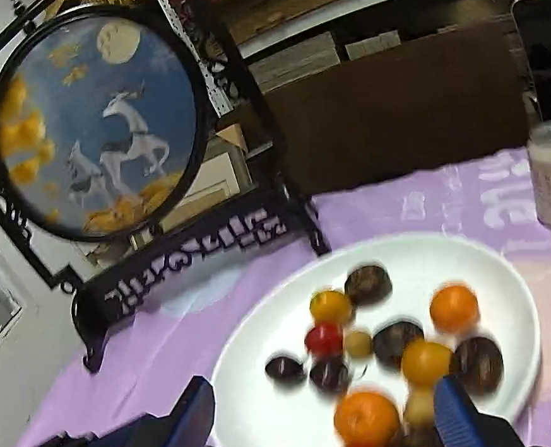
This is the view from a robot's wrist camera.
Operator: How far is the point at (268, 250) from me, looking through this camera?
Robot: 54.4 centimetres
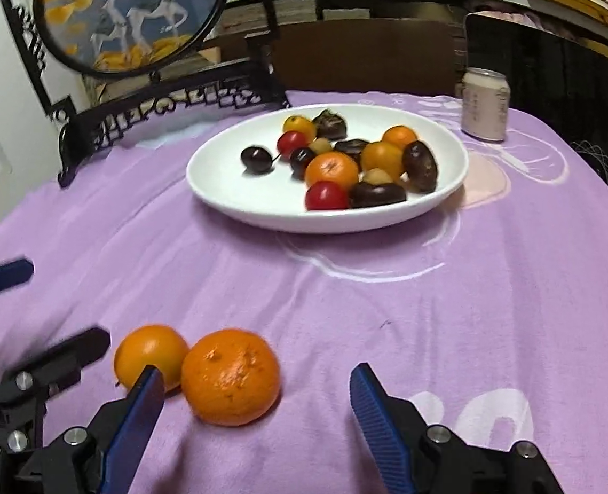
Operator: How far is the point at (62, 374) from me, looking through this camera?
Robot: 9.4 centimetres
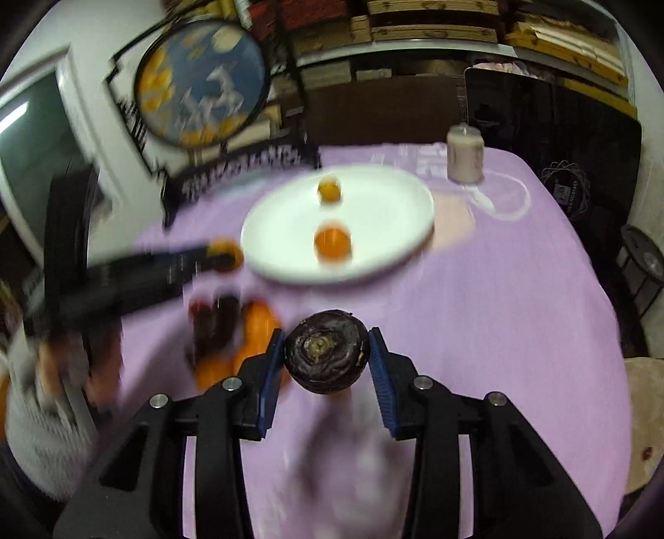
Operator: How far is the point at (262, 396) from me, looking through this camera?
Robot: 7.4 centimetres
